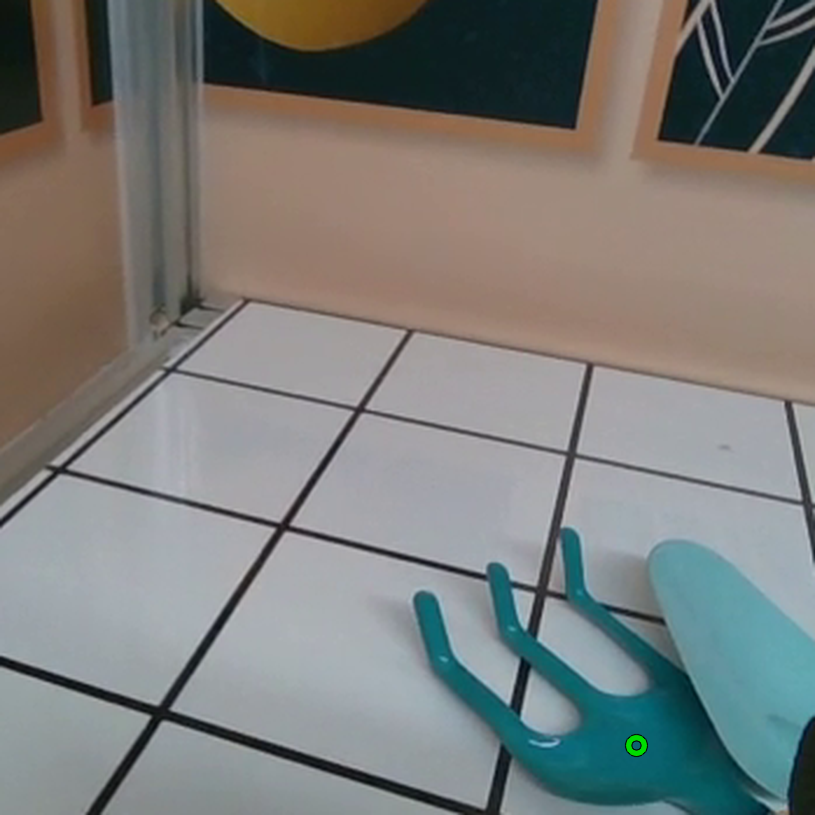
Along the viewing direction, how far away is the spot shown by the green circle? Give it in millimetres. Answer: 260
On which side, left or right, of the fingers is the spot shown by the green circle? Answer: right
